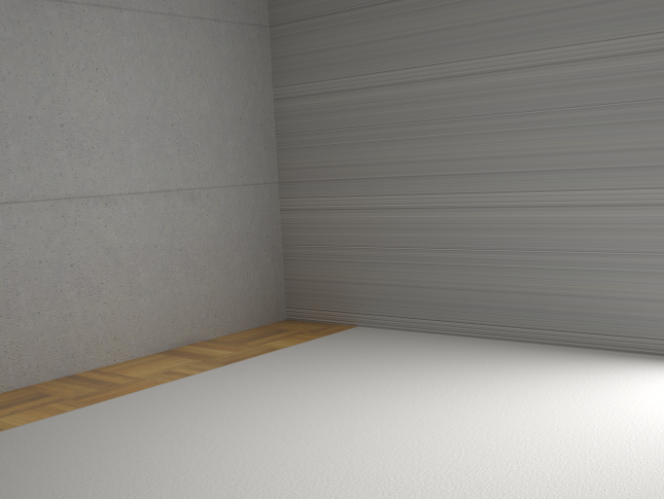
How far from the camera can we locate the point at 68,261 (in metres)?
5.29

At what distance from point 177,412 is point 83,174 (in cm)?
181

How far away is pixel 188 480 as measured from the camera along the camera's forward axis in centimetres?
342

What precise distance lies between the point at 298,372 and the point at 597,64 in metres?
2.52

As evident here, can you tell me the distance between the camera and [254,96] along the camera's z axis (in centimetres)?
652

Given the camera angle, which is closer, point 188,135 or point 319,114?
point 188,135

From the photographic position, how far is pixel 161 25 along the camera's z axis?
19.1ft

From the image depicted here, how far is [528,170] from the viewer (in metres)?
5.39

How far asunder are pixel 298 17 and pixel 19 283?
2874mm

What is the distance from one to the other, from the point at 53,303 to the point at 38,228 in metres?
0.48

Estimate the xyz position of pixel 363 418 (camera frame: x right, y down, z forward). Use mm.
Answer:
(146, 794, 4109)

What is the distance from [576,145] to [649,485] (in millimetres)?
2531

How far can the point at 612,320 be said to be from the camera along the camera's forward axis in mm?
5164

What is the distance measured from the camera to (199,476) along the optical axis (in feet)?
11.3

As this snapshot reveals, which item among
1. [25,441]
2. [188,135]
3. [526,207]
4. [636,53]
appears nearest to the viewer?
[25,441]

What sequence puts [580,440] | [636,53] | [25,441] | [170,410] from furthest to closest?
[636,53] > [170,410] > [25,441] > [580,440]

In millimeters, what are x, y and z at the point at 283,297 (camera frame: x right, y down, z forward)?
(-385, 374, 6819)

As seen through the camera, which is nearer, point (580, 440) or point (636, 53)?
point (580, 440)

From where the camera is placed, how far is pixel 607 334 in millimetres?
5198

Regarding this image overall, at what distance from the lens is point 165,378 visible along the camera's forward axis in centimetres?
511

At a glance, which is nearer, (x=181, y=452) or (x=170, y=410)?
(x=181, y=452)

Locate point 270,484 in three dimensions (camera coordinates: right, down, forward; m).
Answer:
(-0.23, 0.89, 3.33)

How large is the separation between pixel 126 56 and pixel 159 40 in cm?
32
